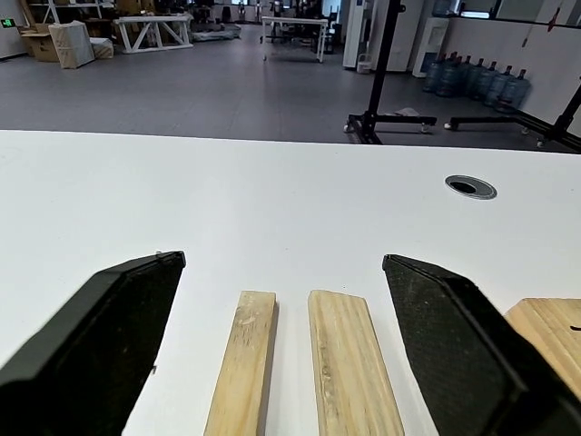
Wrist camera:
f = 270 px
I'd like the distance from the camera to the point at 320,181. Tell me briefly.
It's roughly 34.6 centimeters from the lens.
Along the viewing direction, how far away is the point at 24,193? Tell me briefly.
The point at 24,193 sits about 29.8 centimeters away.
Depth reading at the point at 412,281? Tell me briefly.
About 7.8 centimeters.
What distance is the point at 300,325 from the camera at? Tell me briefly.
The point at 300,325 sits about 19.0 centimeters away.
